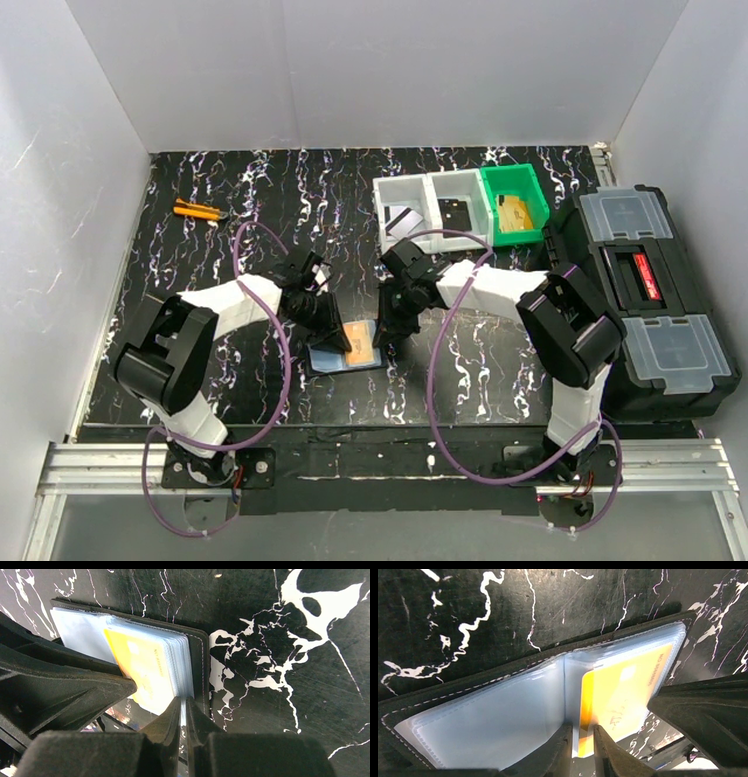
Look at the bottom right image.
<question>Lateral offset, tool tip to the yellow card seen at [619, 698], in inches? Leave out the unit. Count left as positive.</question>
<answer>-0.9</answer>
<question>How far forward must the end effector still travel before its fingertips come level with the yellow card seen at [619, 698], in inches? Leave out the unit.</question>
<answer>0.3</answer>
